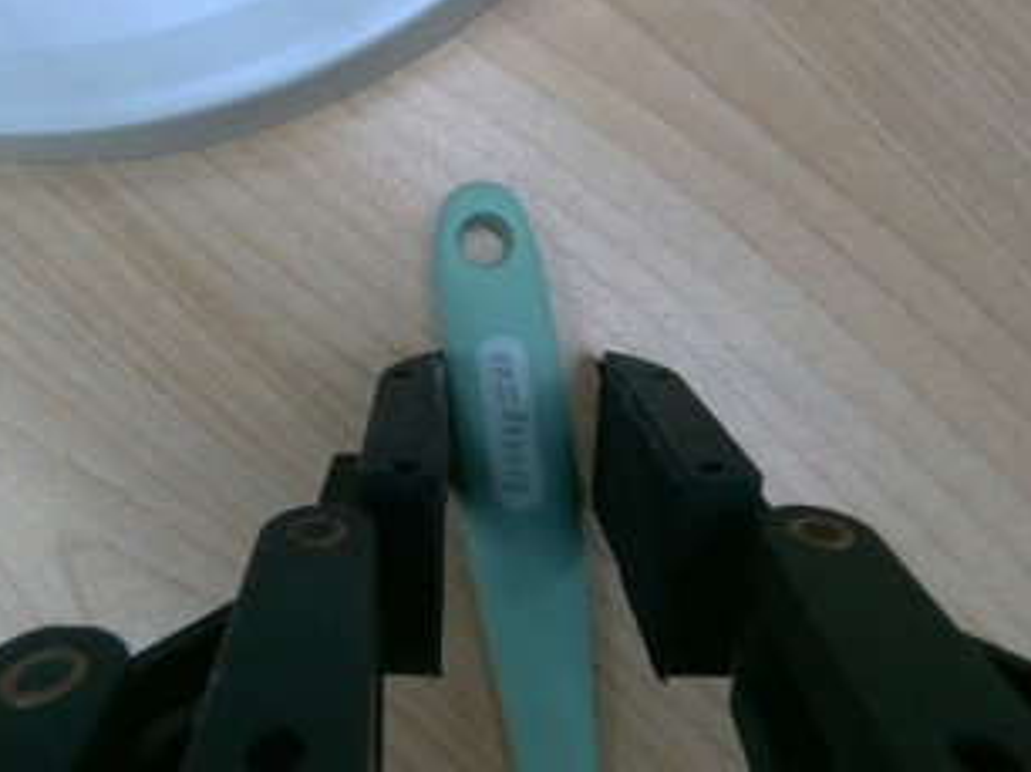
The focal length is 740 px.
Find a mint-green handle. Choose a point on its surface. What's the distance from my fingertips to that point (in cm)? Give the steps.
Where the fingertips would meet: pixel (518, 409), depth: about 11.2 cm
Mint-green handle: pixel (493, 308), depth: about 9.0 cm
Forward = object depth - fingertip depth = 9.0 - 11.2 = -2.2 cm
Right of the fingertips: about -0.5 cm
Down from the fingertips: about -1.4 cm
Straight-line distance = sqrt(forward^2 + right^2 + down^2) = sqrt((-2.2)^2 + (-0.5)^2 + (-1.4)^2) = 2.7 cm
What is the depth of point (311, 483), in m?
0.112
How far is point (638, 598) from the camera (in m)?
0.082
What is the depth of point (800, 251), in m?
0.112
